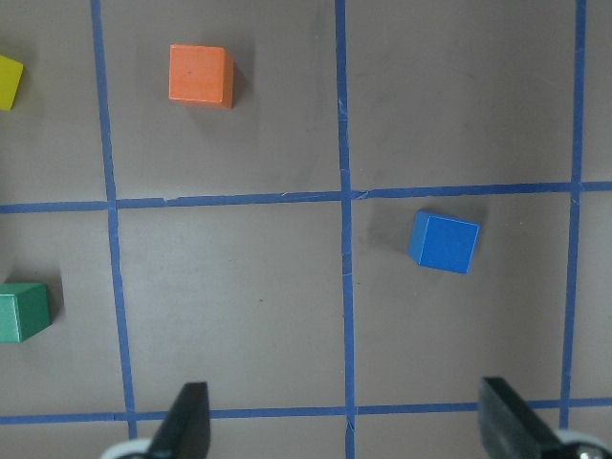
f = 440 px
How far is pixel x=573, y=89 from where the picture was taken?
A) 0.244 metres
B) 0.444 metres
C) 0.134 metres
B) 0.444 metres
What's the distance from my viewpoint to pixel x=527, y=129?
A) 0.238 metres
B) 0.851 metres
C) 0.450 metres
C) 0.450 metres
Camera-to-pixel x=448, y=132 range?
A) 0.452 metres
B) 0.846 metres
A) 0.452 metres
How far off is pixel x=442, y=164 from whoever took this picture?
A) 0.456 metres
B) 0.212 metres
A) 0.456 metres
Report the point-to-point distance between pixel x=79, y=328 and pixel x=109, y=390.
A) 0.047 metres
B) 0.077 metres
B) 0.077 metres
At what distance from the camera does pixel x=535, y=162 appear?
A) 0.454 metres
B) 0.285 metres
A) 0.454 metres
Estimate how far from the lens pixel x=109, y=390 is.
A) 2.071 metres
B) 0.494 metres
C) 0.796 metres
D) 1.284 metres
B) 0.494 metres
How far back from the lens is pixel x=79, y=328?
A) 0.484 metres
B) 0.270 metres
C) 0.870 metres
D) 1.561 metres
A) 0.484 metres
